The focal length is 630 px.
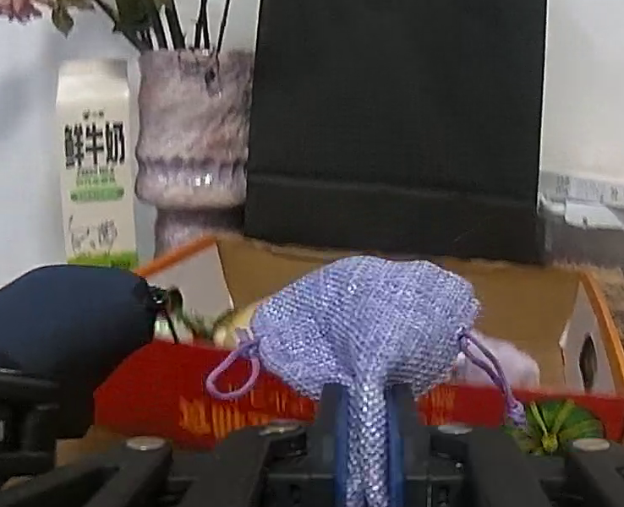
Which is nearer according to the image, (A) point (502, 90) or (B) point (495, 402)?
(B) point (495, 402)

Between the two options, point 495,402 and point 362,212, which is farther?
point 362,212

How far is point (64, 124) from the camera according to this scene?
0.55 metres

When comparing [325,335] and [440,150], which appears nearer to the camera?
[325,335]

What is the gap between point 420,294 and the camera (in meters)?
0.17

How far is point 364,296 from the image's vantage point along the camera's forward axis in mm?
174

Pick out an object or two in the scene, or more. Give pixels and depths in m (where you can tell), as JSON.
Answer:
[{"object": "box", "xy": [432, 415]}, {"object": "lilac knitted drawstring bag", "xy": [364, 326], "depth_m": 0.163}]

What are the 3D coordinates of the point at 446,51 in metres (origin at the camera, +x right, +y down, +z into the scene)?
(0.108, -0.165, 0.486)

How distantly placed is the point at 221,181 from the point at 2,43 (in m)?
0.47

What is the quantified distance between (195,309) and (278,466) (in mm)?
440

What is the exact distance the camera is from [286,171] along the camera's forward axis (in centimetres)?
55.8

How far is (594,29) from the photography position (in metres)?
0.54

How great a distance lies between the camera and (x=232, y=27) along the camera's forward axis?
66.1 cm

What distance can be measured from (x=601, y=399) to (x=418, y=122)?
0.30 m

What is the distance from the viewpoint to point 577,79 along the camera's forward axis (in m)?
0.56

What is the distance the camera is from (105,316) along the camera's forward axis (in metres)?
0.20

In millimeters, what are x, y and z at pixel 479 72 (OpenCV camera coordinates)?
(133, -146, 477)

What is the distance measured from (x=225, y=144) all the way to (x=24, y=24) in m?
0.42
